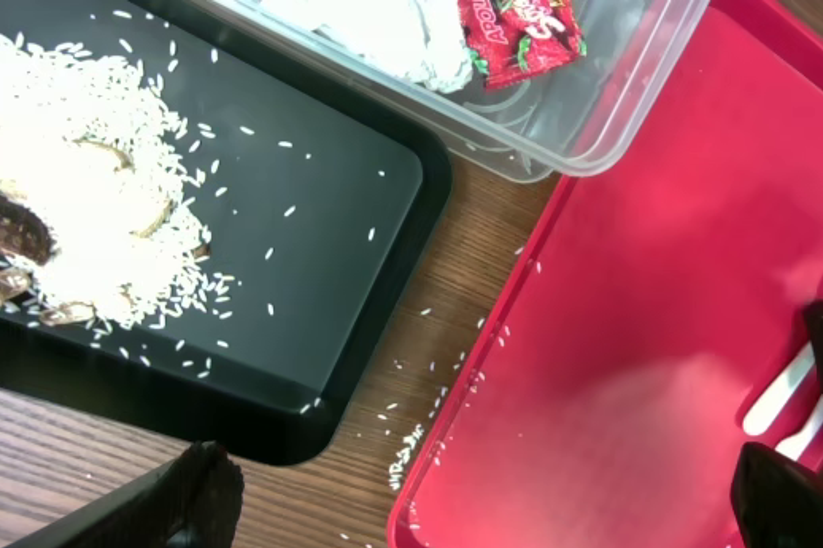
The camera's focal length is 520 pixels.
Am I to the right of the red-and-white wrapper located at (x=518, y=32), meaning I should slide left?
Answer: no
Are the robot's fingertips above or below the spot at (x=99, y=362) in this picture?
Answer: In the picture, the robot's fingertips are below the spot at (x=99, y=362).
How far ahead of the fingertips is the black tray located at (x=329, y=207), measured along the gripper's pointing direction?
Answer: Approximately 19.1 centimetres.
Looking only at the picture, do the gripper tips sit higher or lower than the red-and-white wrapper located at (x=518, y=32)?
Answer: The gripper tips are lower in the picture.
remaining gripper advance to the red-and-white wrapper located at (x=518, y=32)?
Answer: Something like 18.1 centimetres.
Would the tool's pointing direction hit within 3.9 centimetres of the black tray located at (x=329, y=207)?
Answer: no
